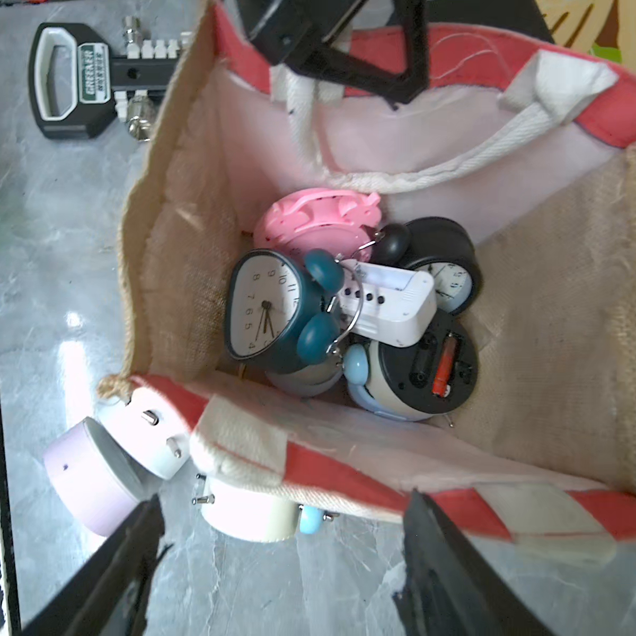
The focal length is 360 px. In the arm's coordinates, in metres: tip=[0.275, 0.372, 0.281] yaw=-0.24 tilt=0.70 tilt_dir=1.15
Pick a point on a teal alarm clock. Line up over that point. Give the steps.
Teal alarm clock: at (282, 329)
Where the gripper would land: (261, 487)
Gap right in the image: about 0.026 m
Gap up in the image: about 0.076 m
Image right, in the arm's axes = (cos(yaw), sin(yaw)) = (cos(-0.24), sin(-0.24)) = (0.971, -0.238)
Image up, in the arm's axes = (-sin(yaw), cos(yaw)) = (0.238, 0.971)
Move = gap right * image right + gap up * image up = 0.026 * (0.971, -0.238) + 0.076 * (0.238, 0.971) = (0.043, 0.068) m
New position = tip + move = (0.275, 0.372) + (0.043, 0.068) = (0.318, 0.440) m
Distance to move = sqrt(0.043^2 + 0.068^2) = 0.080 m
Already lined up (within 0.02 m)? 0.080 >= 0.02, so no
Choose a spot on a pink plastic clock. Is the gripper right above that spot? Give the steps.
Pink plastic clock: at (317, 217)
Where the gripper would land: (261, 487)
Gap right in the image: about 0.055 m
Gap up in the image: about 0.164 m
Image right, in the arm's axes = (cos(yaw), sin(yaw)) = (cos(-0.24), sin(-0.24)) = (0.971, -0.238)
Image up, in the arm's axes = (-sin(yaw), cos(yaw)) = (0.238, 0.971)
Move = gap right * image right + gap up * image up = 0.055 * (0.971, -0.238) + 0.164 * (0.238, 0.971) = (0.092, 0.146) m
New position = tip + move = (0.275, 0.372) + (0.092, 0.146) = (0.367, 0.518) m
Distance to move = sqrt(0.092^2 + 0.146^2) = 0.173 m
Lined up (within 0.02 m)? 0.173 >= 0.02, so no
